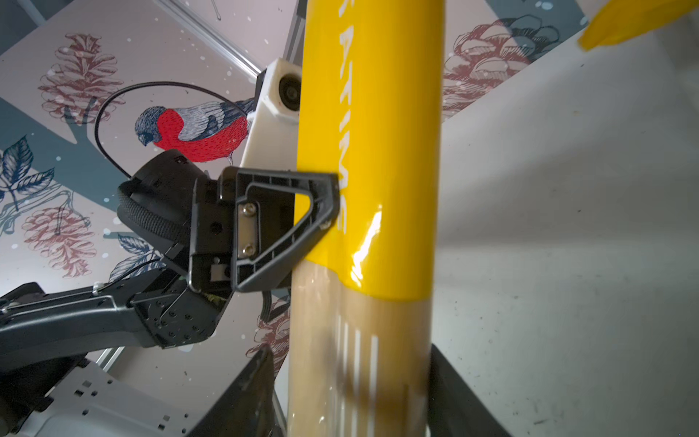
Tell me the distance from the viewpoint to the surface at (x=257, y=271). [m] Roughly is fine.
It's 0.12 m away.

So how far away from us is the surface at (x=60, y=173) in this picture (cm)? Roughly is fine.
I'd say 59 cm.

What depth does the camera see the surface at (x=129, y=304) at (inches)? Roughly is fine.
The surface at (x=129, y=304) sits about 9 in away.

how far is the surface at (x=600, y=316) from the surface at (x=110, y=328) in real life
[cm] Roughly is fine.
Straight line: 42 cm.

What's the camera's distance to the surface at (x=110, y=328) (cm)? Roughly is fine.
Close to 23 cm.

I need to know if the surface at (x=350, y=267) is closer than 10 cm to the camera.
yep

